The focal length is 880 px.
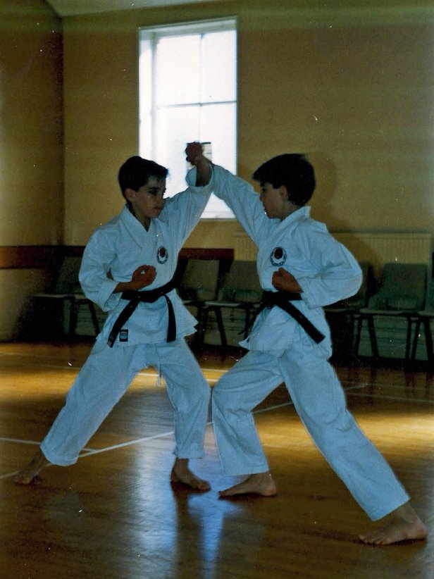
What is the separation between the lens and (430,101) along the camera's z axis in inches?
284

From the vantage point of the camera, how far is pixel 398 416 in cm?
457

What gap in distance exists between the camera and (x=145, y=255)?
301 centimetres

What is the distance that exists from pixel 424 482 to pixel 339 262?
43.0 inches

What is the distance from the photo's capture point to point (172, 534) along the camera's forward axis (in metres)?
2.52

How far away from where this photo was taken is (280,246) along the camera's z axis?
2662 mm

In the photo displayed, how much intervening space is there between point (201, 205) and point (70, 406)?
0.84m

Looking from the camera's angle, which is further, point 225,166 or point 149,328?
point 225,166

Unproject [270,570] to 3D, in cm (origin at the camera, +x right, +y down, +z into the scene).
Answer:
(13, 71, 222)

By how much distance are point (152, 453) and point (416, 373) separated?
317 cm

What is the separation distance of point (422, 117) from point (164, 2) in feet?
9.19

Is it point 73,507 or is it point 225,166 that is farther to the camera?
point 225,166

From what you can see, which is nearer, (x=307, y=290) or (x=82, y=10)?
(x=307, y=290)

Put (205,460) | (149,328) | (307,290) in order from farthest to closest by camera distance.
(205,460) → (149,328) → (307,290)

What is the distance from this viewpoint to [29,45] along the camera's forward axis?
8.64 meters

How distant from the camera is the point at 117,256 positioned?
303cm

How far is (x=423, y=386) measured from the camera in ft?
18.6

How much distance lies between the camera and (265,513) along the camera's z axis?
8.98 ft

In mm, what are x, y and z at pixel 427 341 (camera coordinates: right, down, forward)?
(1616, 403, 6762)

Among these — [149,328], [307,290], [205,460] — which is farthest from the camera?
[205,460]

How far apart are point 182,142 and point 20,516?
6.37 meters

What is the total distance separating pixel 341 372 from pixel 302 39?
3.16 metres

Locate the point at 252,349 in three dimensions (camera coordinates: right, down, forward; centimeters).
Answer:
(11, 19, 270)
